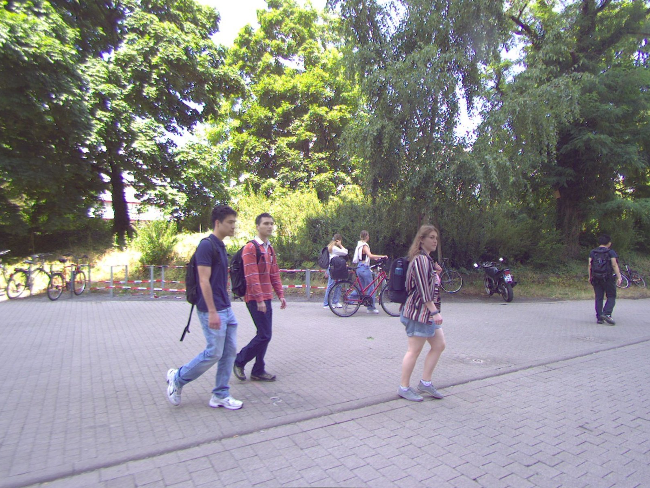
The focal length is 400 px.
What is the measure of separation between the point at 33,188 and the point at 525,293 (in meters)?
20.5

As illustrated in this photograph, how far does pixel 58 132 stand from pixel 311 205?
927cm

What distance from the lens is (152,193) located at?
1749 cm

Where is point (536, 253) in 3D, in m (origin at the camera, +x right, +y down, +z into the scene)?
(8.20, 0.36, 15.51)

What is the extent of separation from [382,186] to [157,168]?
37.5 ft

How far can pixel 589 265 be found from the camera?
836 centimetres

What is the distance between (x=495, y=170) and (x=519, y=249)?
6.73 meters

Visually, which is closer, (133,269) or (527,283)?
(133,269)

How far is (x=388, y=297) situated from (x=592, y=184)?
16353mm

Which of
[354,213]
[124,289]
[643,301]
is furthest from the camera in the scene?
[354,213]

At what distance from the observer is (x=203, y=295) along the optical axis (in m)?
3.37

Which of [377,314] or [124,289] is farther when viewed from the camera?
[124,289]

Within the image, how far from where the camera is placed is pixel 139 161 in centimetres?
1837

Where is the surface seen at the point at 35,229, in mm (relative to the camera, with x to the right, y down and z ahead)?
(-11621, -578, 16047)

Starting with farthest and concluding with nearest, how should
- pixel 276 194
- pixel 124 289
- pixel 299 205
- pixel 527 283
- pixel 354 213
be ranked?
pixel 276 194, pixel 299 205, pixel 354 213, pixel 527 283, pixel 124 289

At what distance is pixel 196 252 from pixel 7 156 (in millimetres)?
12175

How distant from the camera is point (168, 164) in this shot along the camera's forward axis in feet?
55.0

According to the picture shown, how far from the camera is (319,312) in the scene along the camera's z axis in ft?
26.9

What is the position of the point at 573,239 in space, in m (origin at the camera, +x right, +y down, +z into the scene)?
(10.26, -0.19, 16.57)

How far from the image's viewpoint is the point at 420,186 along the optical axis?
11290 mm

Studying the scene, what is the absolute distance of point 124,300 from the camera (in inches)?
354

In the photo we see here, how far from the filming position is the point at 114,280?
11941 mm
